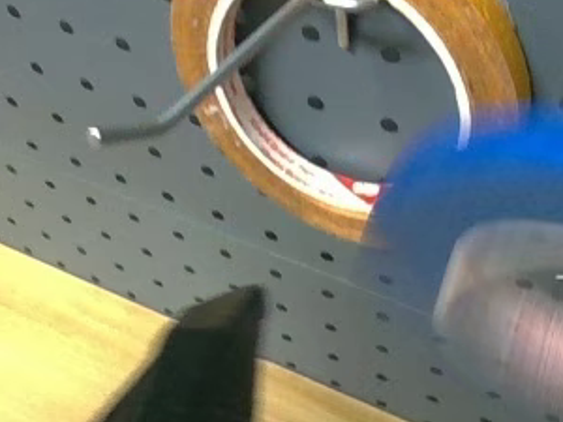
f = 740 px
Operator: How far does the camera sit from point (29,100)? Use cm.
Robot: Approximately 32.2 cm.
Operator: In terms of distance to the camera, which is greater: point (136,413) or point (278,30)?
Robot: point (278,30)
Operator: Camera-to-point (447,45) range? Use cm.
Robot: 17.8 cm, roughly.
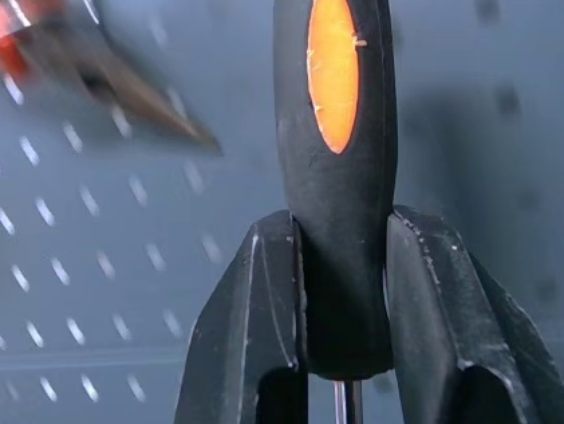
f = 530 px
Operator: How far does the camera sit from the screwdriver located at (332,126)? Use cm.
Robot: Approximately 8.9 cm.
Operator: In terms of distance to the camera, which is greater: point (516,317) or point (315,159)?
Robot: point (315,159)
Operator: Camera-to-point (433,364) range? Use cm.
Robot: 6.8 cm, roughly.
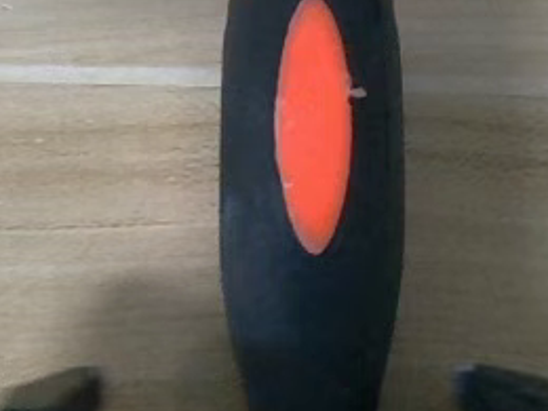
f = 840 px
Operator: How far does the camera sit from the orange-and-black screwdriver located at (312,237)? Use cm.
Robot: Approximately 10.5 cm.
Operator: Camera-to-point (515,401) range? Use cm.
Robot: 9.8 cm, roughly.
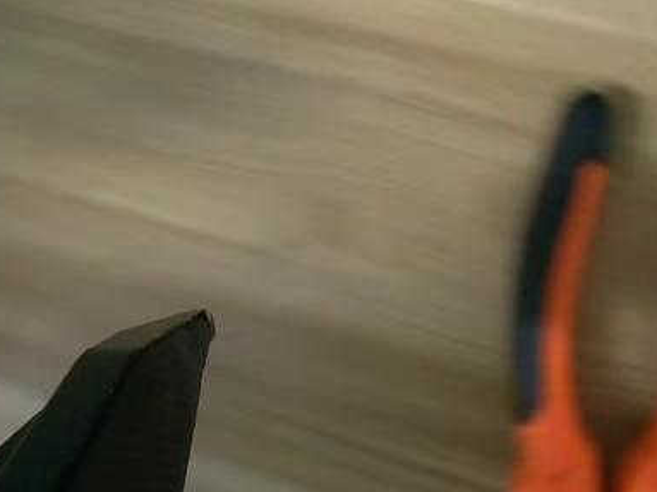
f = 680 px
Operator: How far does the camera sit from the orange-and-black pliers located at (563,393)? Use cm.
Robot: Approximately 14.9 cm.
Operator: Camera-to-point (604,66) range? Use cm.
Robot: 18.1 cm, roughly.
